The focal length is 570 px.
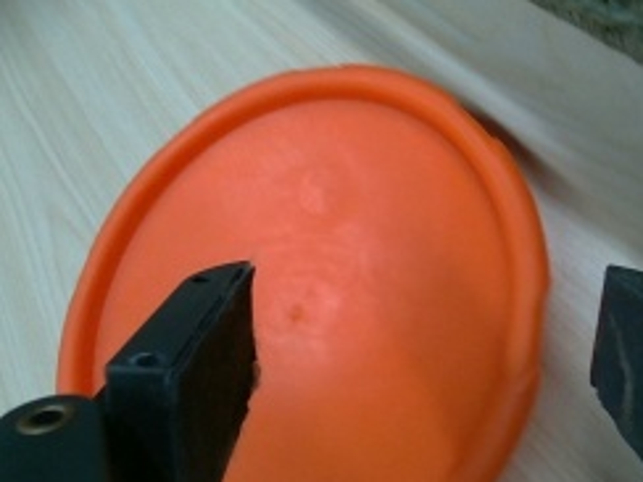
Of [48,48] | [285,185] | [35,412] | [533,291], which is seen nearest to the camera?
[35,412]

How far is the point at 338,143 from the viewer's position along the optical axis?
0.171m

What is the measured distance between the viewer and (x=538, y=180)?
15.1cm

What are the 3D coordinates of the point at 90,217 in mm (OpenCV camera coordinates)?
(-94, -10, 242)

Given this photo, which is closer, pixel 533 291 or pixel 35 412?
pixel 35 412

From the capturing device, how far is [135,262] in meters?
0.195

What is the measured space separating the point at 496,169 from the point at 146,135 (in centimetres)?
16.0

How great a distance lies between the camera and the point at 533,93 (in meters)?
0.161

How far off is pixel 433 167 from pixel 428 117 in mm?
13

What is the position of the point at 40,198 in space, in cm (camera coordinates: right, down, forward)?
(-12.4, -1.9, 26.6)

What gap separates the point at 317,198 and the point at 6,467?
0.121 metres

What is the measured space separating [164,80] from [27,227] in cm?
8.9

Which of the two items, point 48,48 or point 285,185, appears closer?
point 285,185

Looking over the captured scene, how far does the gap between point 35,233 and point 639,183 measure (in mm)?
236

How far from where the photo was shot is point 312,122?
0.177 meters

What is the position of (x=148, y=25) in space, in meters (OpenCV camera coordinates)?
(-0.079, -0.099, 0.273)

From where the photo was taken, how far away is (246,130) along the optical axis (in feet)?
0.615

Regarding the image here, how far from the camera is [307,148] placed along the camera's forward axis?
0.176 metres

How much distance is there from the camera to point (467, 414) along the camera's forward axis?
12.8 cm

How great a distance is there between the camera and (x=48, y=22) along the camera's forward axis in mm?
323

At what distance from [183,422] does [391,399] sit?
8.2 cm

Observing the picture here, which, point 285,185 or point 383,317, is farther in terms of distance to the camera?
point 285,185

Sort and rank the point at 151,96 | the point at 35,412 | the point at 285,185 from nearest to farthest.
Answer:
the point at 35,412, the point at 285,185, the point at 151,96
